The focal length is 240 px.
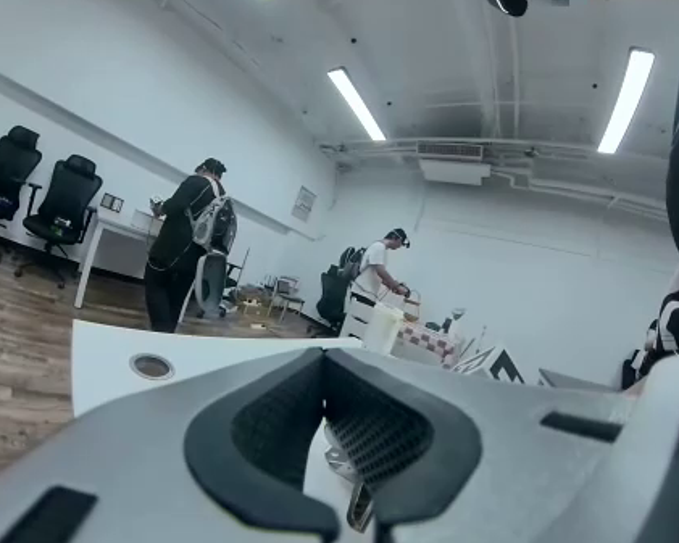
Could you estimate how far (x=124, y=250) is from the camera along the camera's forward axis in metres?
2.081

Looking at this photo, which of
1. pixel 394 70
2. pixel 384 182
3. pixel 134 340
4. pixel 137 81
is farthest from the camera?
pixel 384 182

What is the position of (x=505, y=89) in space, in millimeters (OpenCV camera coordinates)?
(1866, -1894, 1919)

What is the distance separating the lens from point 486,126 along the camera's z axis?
244.5cm

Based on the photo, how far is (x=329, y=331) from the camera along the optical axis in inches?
149.84

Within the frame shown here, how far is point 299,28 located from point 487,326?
4.130 metres

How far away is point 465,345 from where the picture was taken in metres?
2.989

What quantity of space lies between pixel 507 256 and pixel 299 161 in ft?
10.871

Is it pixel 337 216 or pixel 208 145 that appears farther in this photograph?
pixel 337 216

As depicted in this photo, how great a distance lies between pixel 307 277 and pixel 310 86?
3081 mm

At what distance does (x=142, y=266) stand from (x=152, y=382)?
284.1cm

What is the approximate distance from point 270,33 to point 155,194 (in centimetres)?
222.0

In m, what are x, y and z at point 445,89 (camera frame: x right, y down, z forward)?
(1.279, -2.052, 2.219)

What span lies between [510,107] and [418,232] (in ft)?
6.785

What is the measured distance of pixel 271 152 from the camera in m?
3.064

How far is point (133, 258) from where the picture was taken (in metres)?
2.176

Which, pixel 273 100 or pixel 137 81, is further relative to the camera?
pixel 273 100

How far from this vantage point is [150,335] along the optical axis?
351mm

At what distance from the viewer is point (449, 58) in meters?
1.798

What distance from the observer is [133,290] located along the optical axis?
6.822 ft

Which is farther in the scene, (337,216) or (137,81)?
(337,216)

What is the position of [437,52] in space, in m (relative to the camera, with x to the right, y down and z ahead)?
(1.043, -2.145, 1.763)

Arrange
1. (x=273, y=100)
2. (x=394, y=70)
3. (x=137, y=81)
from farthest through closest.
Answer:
(x=273, y=100) → (x=394, y=70) → (x=137, y=81)
